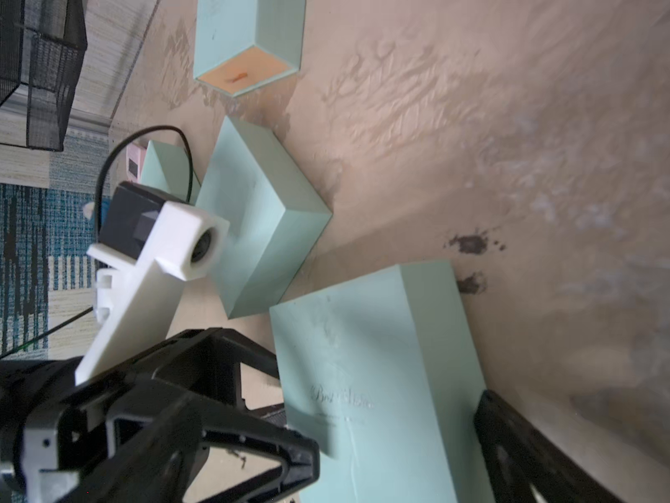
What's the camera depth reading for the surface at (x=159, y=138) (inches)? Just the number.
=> 15.7
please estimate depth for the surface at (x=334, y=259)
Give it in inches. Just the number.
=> 7.0
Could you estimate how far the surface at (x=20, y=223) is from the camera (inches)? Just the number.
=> 22.9
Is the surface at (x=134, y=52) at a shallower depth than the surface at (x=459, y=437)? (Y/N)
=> N
